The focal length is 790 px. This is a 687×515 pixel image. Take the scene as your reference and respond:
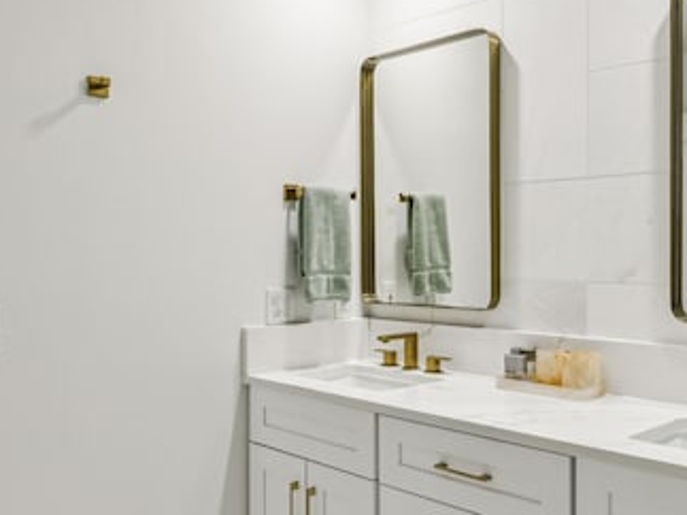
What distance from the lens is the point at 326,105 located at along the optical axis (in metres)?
2.78

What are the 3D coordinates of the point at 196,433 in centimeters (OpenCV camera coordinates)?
(-44, 54, 243)

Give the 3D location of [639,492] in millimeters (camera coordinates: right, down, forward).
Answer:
(586, 465, 1527)

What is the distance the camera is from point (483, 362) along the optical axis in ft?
8.20

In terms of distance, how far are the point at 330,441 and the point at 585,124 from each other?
116 cm

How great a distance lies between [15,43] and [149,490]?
1283 mm

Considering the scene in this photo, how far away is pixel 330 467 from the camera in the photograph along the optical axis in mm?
2229

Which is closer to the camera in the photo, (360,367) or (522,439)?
(522,439)

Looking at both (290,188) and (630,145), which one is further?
(290,188)

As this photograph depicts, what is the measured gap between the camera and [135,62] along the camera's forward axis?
7.56 feet

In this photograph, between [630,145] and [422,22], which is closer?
[630,145]

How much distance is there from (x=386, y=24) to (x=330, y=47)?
228mm

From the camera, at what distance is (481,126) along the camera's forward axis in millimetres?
2515

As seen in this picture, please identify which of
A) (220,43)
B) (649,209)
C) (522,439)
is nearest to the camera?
(522,439)

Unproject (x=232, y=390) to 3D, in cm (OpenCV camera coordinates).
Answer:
(-35, 42, 252)

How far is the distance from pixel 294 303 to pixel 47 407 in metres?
0.86

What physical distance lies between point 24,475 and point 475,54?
1800 mm

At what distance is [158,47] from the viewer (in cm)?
235

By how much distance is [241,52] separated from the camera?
2541 mm

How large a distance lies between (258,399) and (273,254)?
473mm

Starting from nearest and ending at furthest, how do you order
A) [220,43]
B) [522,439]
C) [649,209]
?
[522,439], [649,209], [220,43]

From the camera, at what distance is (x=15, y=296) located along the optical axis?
2090 millimetres

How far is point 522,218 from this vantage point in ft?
7.92
